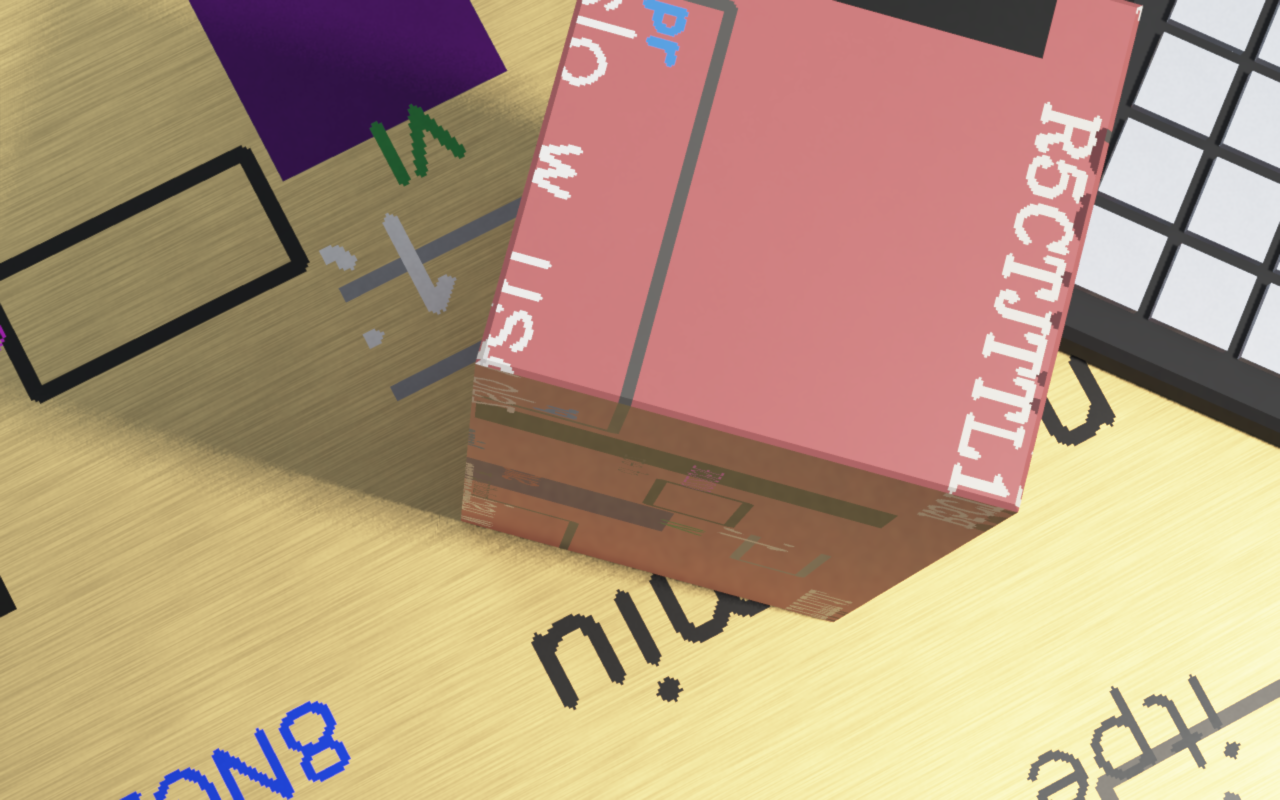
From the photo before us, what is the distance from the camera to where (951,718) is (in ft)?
1.912

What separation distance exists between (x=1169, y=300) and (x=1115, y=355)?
0.015m

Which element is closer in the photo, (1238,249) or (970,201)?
(970,201)

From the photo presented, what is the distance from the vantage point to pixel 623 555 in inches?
22.29

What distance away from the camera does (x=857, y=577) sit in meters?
0.508

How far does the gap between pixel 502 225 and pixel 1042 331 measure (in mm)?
206

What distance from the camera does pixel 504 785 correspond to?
575 mm

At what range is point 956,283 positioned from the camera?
0.404m

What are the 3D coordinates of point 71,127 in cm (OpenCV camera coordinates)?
(-11.2, -5.4, 58.8)

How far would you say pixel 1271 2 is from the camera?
59.5 cm

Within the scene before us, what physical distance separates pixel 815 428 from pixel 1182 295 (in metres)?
0.201

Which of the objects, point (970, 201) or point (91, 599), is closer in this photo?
point (970, 201)

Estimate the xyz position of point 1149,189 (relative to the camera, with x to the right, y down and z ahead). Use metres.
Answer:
(0.099, -0.041, 0.584)

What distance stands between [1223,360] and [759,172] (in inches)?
8.07

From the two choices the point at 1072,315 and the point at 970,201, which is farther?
the point at 1072,315

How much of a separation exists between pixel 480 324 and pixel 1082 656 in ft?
0.442

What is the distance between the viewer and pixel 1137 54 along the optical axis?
23.28 inches

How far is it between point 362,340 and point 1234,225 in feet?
0.563

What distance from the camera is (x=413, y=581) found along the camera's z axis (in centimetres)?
57.9

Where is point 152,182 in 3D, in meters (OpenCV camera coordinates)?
(-0.096, -0.043, 0.588)

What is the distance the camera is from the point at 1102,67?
1.344 ft
